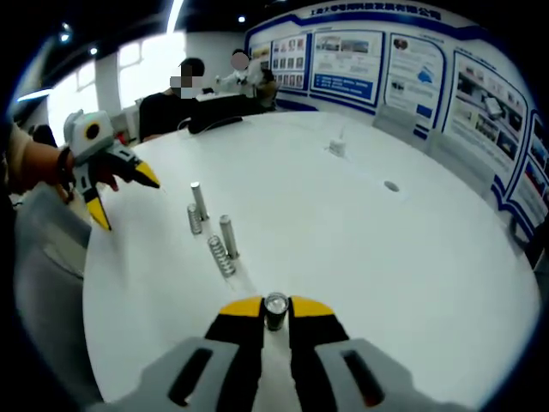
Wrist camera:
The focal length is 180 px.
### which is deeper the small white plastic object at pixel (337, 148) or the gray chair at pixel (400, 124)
The gray chair

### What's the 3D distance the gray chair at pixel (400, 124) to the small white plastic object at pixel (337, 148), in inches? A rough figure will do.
61 inches

